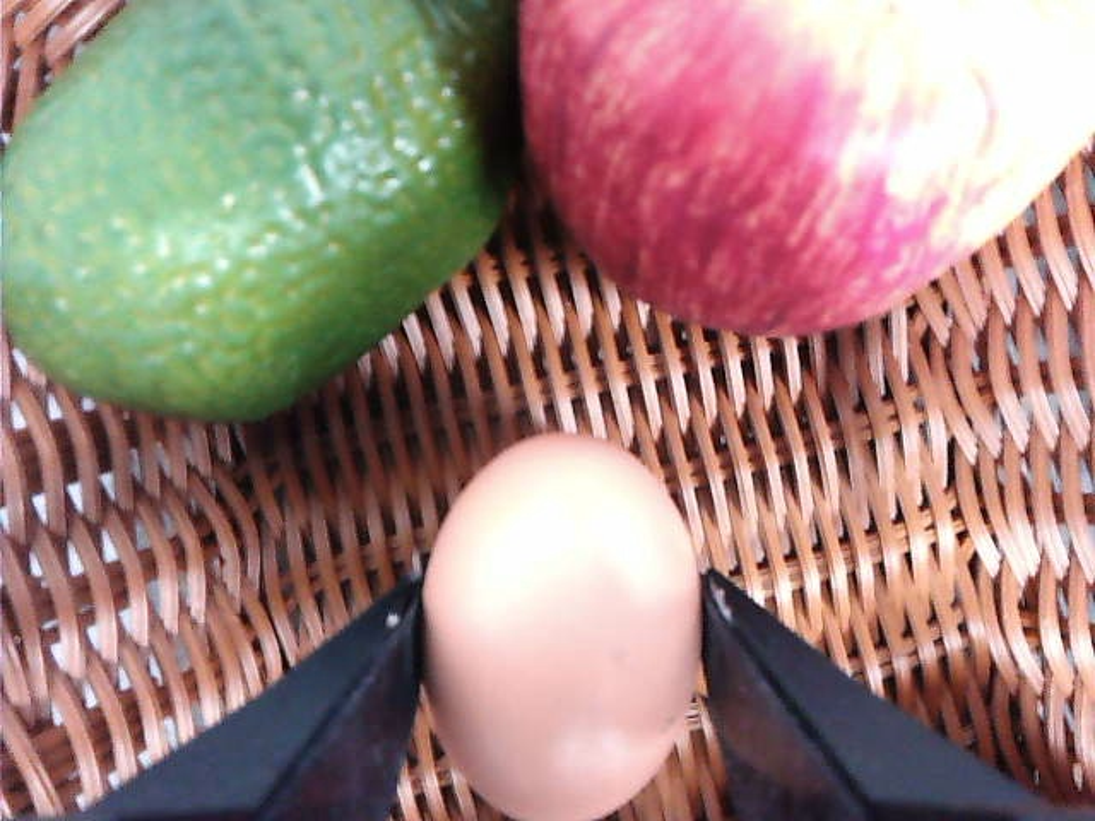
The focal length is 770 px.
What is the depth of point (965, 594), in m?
0.143
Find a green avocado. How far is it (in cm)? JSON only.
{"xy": [245, 183], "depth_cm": 9.1}
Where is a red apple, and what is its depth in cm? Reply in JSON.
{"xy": [770, 166], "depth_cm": 7.6}
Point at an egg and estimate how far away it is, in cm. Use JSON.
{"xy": [560, 589], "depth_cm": 10.8}
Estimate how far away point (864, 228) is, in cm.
7.9
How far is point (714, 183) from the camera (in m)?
0.079
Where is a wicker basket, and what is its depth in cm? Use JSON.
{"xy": [883, 474], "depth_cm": 14.2}
